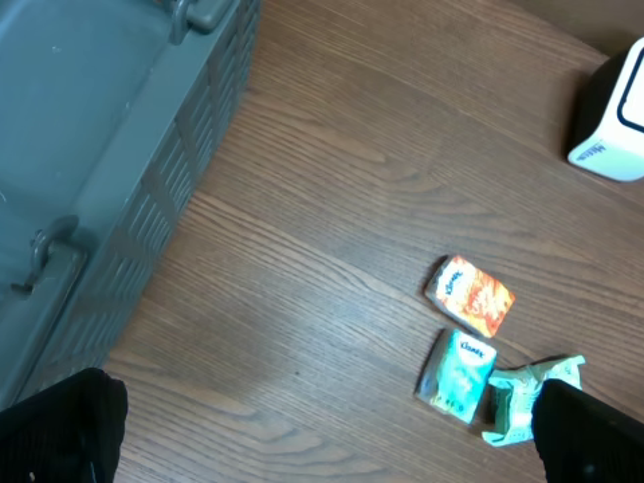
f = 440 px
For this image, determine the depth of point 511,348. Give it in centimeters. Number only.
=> 44.8
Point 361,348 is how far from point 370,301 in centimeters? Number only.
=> 4.7
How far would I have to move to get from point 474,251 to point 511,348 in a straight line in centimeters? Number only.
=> 10.7
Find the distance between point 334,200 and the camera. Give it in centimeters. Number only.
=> 44.5
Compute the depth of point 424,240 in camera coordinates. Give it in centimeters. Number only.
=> 45.2
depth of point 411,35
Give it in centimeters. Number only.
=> 49.0
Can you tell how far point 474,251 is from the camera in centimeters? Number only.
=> 45.8
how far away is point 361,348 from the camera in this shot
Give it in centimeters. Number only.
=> 42.5
